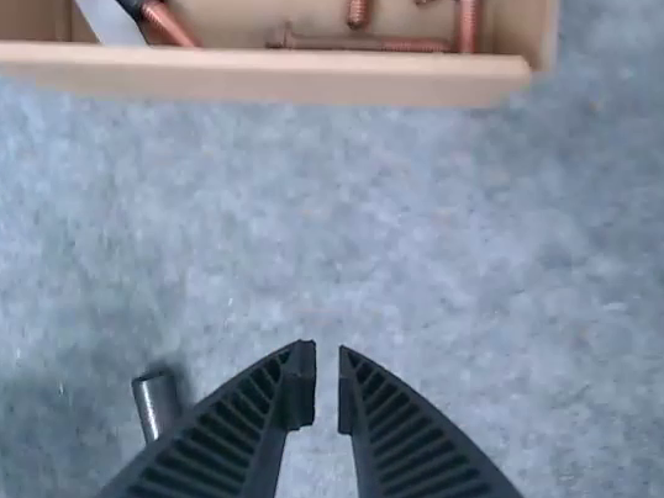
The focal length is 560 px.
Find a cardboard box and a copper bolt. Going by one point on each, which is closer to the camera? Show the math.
Cardboard box: pixel (21, 25), depth ≈ 21.2 cm
Copper bolt: pixel (284, 37), depth ≈ 24.1 cm
Depths: 21.2 < 24.1
Closer to the camera: cardboard box
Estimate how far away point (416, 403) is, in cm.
10.8
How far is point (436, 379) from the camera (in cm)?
25.3
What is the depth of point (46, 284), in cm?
25.5
